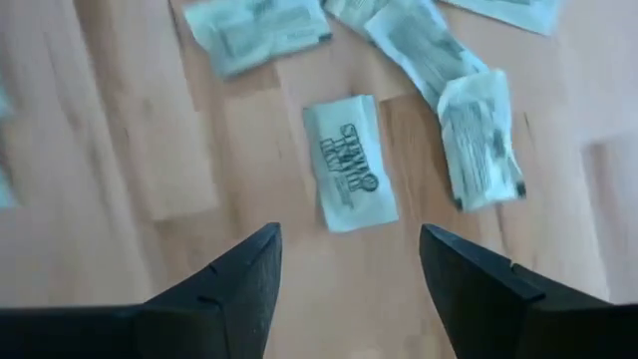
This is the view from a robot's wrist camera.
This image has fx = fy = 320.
Query: What's the distance from my viewpoint to the surface at (341, 242)? In millimetres, please.
Result: Approximately 162 mm.
Query: Say whether the surface at (110, 44) is located less than 70 mm from the camera that shot this.
Result: no
Query: How far is the surface at (316, 175) from where the picture was taken? In millimetres, please.
Result: Approximately 161 mm.
